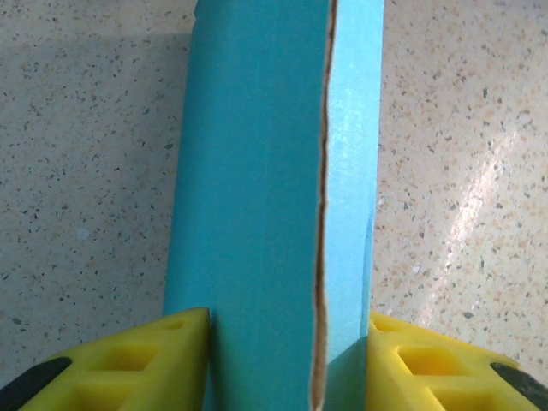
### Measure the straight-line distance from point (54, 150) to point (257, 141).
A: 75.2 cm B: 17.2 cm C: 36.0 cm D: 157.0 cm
B

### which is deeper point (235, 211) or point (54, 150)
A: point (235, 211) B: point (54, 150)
B

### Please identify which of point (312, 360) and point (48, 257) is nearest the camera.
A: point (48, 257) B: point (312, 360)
B

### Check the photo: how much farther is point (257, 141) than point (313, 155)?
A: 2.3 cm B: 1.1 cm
A

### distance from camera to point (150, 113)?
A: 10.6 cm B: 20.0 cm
B

